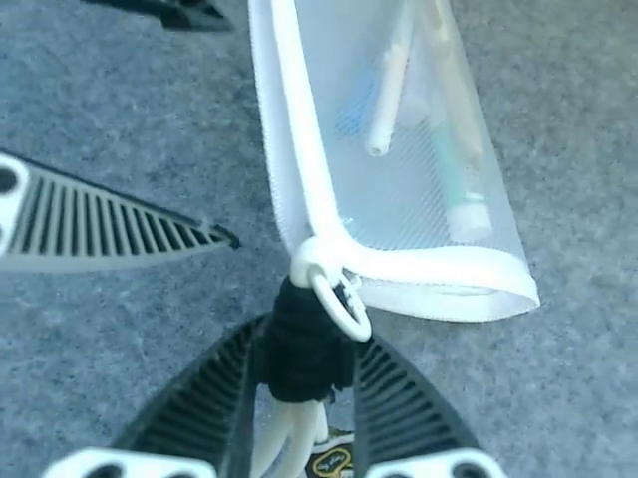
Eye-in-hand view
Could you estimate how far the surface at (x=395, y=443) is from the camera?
The surface at (x=395, y=443) sits about 0.082 metres away.
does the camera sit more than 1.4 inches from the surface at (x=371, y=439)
Yep.
